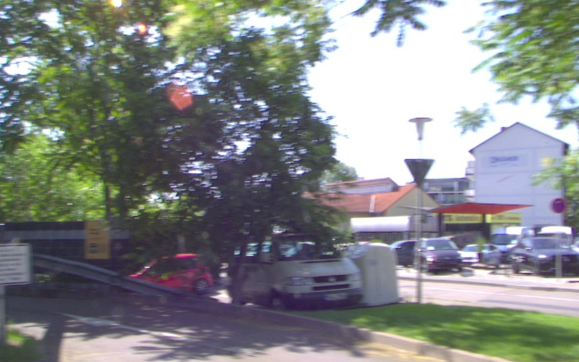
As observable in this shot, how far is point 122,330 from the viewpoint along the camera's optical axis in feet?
25.3

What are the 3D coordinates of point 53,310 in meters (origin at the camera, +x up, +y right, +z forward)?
(-2.24, -4.26, 9.38)

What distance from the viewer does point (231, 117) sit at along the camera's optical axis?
11950 millimetres

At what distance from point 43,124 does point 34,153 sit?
14.6 ft

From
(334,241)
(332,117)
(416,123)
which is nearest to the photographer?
(334,241)

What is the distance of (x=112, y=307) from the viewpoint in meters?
9.88

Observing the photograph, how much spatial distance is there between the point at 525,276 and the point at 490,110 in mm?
14542

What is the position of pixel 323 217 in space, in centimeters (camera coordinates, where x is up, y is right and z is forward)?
(-71, 67, 1074)

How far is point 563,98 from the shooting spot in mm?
9968

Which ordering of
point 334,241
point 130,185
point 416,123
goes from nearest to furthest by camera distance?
point 130,185 → point 334,241 → point 416,123

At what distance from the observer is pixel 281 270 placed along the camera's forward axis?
37.0 feet

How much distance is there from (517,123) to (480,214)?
95.7 feet

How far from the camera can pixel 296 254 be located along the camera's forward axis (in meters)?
12.9

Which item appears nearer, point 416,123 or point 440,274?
point 416,123

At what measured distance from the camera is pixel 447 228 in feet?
171

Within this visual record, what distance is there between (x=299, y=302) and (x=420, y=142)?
211 inches

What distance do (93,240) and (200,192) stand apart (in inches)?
146

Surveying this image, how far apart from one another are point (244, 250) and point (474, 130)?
17.7ft

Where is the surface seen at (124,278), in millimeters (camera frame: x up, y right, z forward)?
(-2027, -3590, 11420)

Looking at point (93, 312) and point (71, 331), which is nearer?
point (71, 331)

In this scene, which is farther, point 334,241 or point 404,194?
point 404,194

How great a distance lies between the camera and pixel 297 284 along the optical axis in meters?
10.8

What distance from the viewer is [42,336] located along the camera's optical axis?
7.28m
